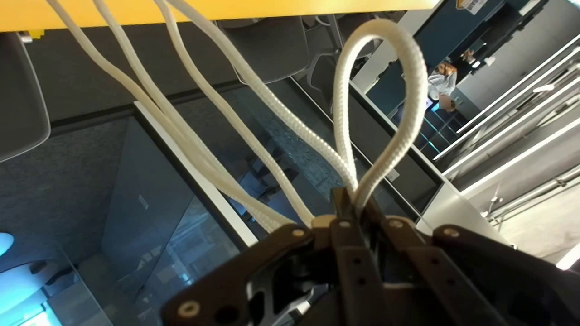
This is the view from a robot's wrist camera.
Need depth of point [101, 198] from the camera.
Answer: It's about 3.16 metres away.
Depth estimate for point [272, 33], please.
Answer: I'd say 1.37 metres.
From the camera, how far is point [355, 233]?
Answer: Its depth is about 0.12 metres.
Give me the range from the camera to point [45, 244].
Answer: The camera is 3.10 metres from point [45, 244].
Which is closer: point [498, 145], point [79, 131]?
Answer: Point [79, 131], I think.
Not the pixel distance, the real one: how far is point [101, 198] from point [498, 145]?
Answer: Approximately 6.42 metres.
